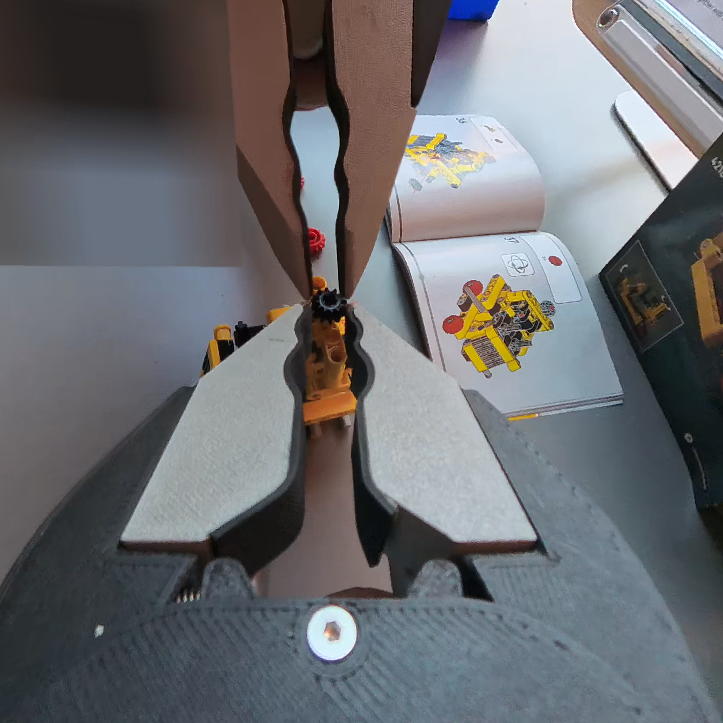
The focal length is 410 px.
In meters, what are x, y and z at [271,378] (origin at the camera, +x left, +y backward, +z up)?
(0.022, -0.097, -0.004)

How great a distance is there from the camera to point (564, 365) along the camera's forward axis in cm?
23.2

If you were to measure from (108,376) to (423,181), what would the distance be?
0.21 m

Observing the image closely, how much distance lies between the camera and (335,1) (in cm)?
11.9

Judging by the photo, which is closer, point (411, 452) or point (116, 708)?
point (116, 708)

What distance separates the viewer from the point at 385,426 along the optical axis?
8.7 centimetres

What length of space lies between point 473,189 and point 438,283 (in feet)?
0.25

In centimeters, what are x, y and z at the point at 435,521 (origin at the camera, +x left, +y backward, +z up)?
(-1.2, -6.9, -2.6)

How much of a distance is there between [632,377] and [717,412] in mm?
44

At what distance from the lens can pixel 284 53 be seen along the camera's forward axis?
0.12 meters

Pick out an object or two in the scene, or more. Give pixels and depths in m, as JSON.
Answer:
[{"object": "black gear", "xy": [325, 301], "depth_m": 0.149}, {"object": "open instruction booklet", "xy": [519, 326], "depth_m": 0.234}]

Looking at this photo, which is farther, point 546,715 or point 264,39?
point 264,39

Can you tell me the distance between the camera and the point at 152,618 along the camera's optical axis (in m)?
0.05

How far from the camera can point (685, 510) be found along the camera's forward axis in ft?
0.70

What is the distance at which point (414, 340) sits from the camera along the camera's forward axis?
23.2 cm

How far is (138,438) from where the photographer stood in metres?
0.08

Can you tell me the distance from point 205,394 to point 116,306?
161mm

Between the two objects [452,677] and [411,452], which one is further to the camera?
[411,452]
